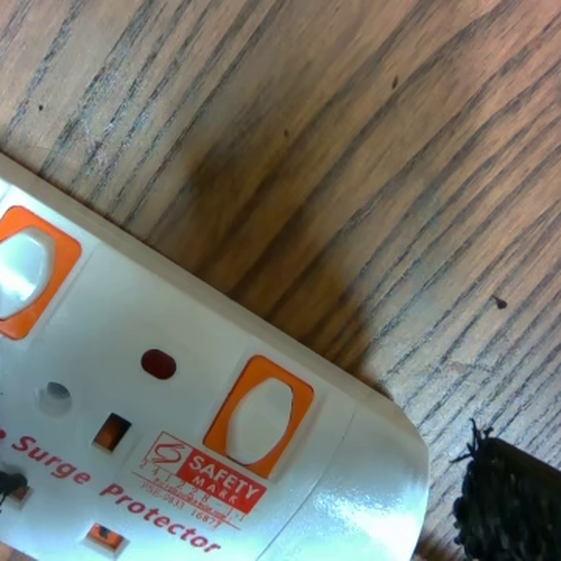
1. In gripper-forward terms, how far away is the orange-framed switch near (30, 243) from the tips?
Approximately 1.7 centimeters.
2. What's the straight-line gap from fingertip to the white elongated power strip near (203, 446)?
Approximately 0.8 centimeters.
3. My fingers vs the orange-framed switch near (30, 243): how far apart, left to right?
3.7 centimeters to the left.
